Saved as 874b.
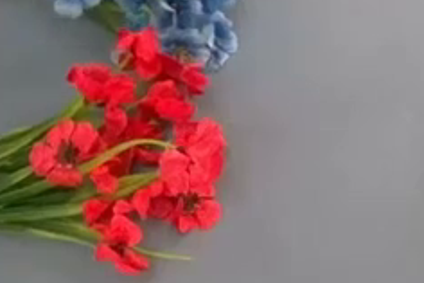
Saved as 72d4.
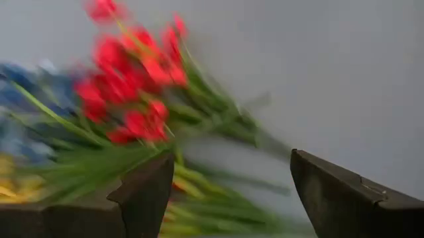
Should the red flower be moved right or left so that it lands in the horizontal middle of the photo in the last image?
right
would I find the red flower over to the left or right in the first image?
left
